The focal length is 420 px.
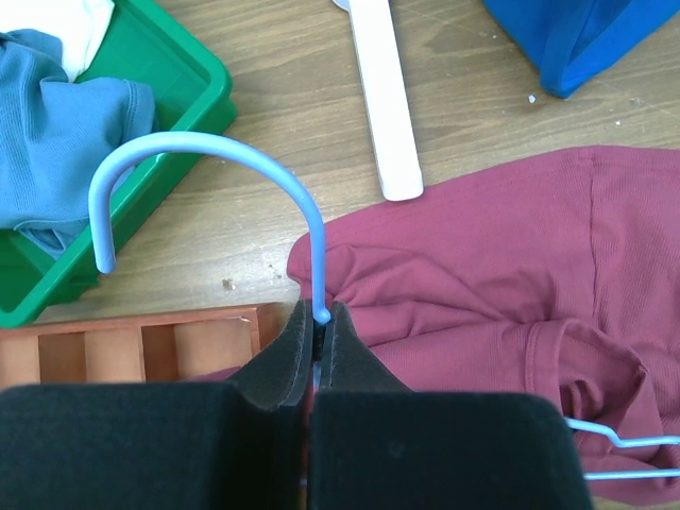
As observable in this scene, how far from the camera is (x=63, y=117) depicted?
0.939ft

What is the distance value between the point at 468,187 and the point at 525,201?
0.044 m

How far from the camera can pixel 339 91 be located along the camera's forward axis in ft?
1.099

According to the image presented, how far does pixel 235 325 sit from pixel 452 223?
190 mm

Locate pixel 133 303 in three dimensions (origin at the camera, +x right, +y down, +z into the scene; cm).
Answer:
(-17.8, 3.7, 35.1)

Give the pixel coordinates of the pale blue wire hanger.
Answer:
(202, 148)

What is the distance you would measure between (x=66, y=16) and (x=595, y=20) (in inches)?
15.89

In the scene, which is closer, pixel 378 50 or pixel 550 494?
pixel 550 494

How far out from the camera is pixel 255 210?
1.116 feet

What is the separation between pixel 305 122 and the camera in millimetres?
338

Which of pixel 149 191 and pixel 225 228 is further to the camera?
pixel 225 228

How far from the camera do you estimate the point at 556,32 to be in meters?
0.260

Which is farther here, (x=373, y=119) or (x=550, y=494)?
(x=373, y=119)

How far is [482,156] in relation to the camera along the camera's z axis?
1.049 ft

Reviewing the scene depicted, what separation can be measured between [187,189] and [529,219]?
275 millimetres

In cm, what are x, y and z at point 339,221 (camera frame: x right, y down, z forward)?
(-0.3, -3.0, 33.0)

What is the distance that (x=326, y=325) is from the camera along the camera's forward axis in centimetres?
11.9

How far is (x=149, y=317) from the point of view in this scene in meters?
0.298
